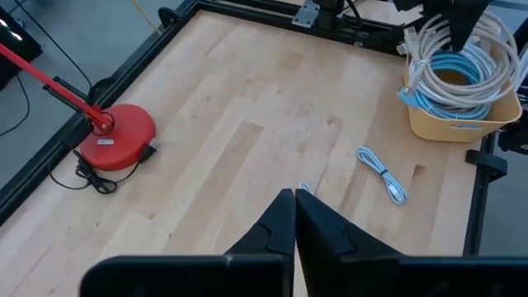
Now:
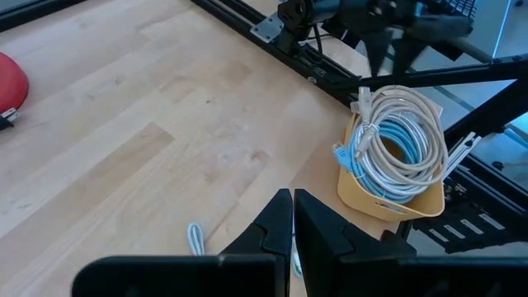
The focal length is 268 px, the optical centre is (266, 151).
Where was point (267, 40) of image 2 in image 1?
[308, 24]
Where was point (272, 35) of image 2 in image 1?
[311, 19]
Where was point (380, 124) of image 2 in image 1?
[432, 58]
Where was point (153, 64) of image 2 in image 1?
[227, 77]
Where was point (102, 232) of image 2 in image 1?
[239, 204]
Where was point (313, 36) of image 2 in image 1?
[348, 5]
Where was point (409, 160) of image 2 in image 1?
[474, 81]
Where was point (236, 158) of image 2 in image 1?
[316, 128]
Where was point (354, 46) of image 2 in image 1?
[386, 0]
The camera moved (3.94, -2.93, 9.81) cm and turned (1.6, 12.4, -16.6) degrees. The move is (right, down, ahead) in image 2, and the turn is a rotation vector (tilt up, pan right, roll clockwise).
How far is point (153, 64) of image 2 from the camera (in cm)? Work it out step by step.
Same point in image 1: (227, 77)
Lens distortion: small
Corrected for the turn = (227, 77) rotated by (-1.6, -12.4, 16.6) degrees = (190, 65)
Parallax in x = 190 - 153 = 37 px
Pixels from centre = 190 - 266 = -76 px
Depth = (focal length × move right - pixels from centre × move ahead) / parallax = (268 × 3.94 - (-76) × 9.81) / 37 = (1055.92 - (-745.56)) / 37 = 1801.48 / 37 = 48.7 cm
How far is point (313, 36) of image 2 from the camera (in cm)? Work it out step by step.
Same point in image 1: (348, 5)
Lens distortion: small
Corrected for the turn = (348, 5) rotated by (-1.6, -12.4, 16.6) degrees = (322, 41)
Parallax in x = 322 - 313 = 9 px, too small to triangulate
Depth ≈ 59.8 cm
